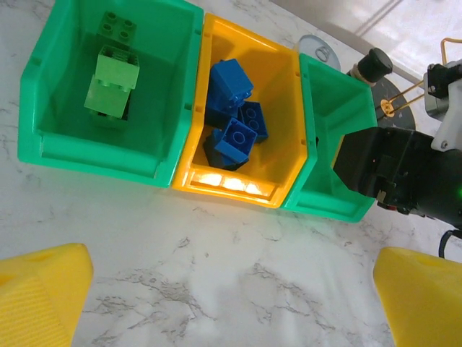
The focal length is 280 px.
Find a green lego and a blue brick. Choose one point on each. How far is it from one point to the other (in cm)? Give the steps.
Green lego: at (118, 66), depth ~ 22.3 cm
Blue brick: at (229, 86), depth ~ 28.5 cm
Gap across the image ~ 8.9 cm
Depth gap = 28.5 - 22.3 = 6.2 cm
Straight-line distance = sqrt(gap across the image**2 + depth gap**2) = sqrt(8.9**2 + 6.2**2) = 10.8 cm
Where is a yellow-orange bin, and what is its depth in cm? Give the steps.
Location: (263, 182)
Edges: (234, 198), (265, 39)
Size in the image = sqrt((265 - 234)**2 + (198 - 39)**2) = 162 px
Real size ~ 18.1 cm
Depth = focal length * real size / size in the image = 280 * 18.1 / 162 = 31.3 cm
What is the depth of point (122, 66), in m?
0.224
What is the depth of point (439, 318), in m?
0.068
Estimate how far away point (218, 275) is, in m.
0.284
